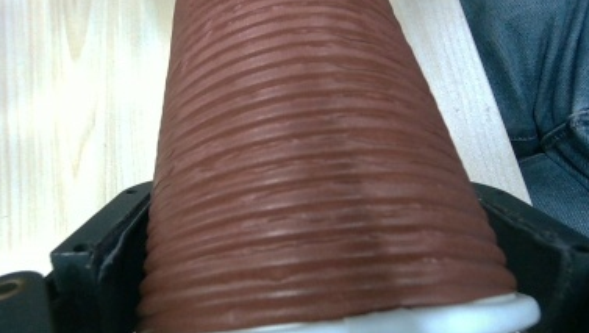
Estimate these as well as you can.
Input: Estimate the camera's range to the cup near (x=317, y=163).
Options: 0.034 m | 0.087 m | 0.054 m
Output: 0.054 m
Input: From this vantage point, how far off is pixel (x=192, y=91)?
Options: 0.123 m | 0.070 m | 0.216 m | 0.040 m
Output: 0.070 m
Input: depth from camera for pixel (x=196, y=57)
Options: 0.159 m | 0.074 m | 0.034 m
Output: 0.074 m
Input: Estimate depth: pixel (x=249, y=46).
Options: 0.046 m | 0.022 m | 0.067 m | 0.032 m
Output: 0.067 m
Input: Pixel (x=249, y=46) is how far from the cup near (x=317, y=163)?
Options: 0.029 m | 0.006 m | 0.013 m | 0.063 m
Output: 0.029 m
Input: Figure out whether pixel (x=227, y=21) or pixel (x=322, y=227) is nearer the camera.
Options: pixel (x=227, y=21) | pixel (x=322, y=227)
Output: pixel (x=322, y=227)
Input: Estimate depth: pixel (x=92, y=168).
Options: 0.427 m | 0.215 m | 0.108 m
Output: 0.215 m
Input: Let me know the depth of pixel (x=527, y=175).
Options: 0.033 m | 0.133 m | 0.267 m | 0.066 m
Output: 0.267 m
